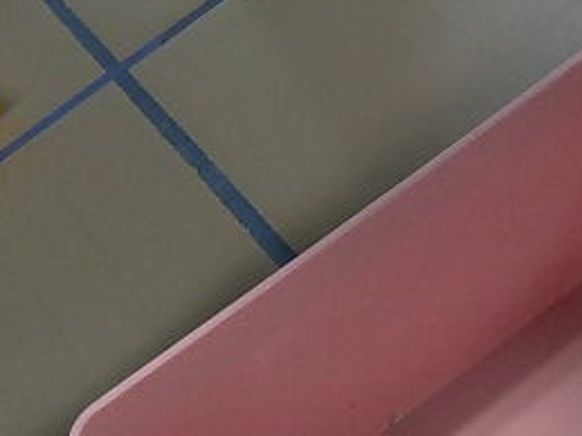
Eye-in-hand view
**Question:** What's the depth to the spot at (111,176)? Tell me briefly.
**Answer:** The spot at (111,176) lies at roughly 608 millimeters from the camera.

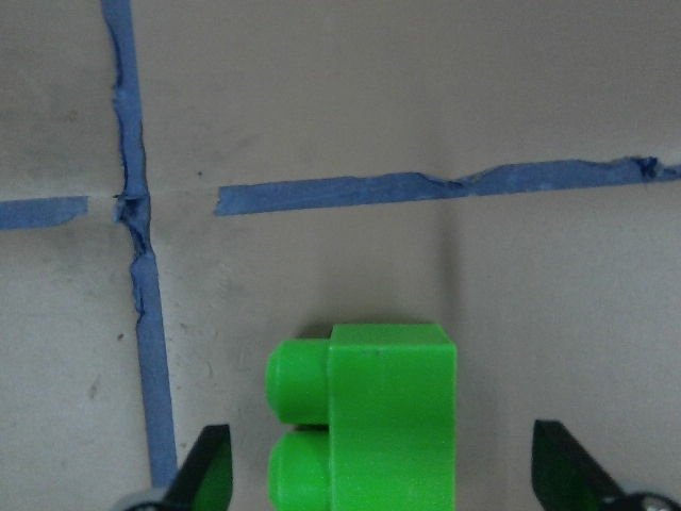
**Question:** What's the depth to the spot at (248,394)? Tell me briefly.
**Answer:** The spot at (248,394) lies at roughly 179 millimeters from the camera.

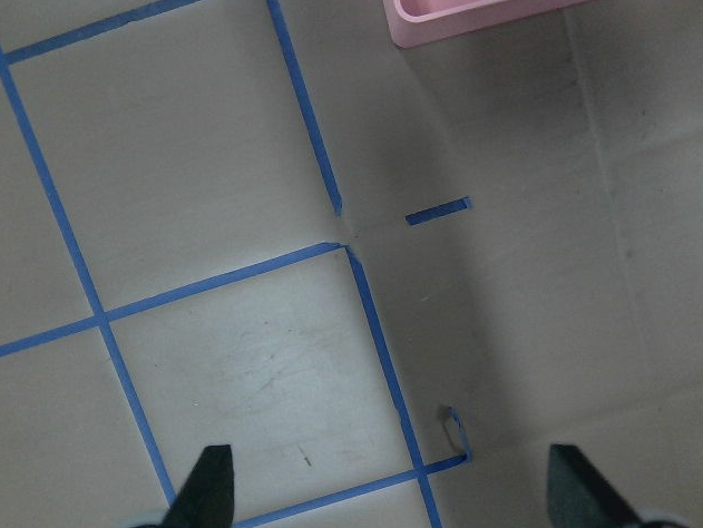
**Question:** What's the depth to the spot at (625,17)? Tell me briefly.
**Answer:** The spot at (625,17) lies at roughly 447 millimeters from the camera.

